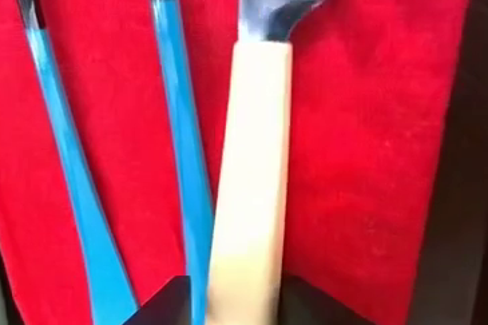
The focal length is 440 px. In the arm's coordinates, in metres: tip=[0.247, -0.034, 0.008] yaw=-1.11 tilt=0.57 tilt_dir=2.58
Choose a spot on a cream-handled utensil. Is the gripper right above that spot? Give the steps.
Cream-handled utensil: pixel (245, 217)
Where the gripper would land: (231, 291)
Error right in the image ~ 0.001 m
Error up in the image ~ 0.022 m
Image right, in the arm's axes = (cos(yaw), sin(yaw)) = (cos(-1.11), sin(-1.11)) = (0.445, -0.896)
Image up, in the arm's axes = (-sin(yaw), cos(yaw)) = (0.896, 0.445)
Move = error right * image right + error up * image up = 0.001 * (0.445, -0.896) + 0.022 * (0.896, 0.445) = (0.020, 0.009) m
Target = tip + move = (0.247, -0.034) + (0.020, 0.009) = (0.267, -0.025) m
Distance to move = sqrt(0.020**2 + 0.009**2) = 0.022 m
Lined up (within 0.02 m)? 0.022 >= 0.02, so no
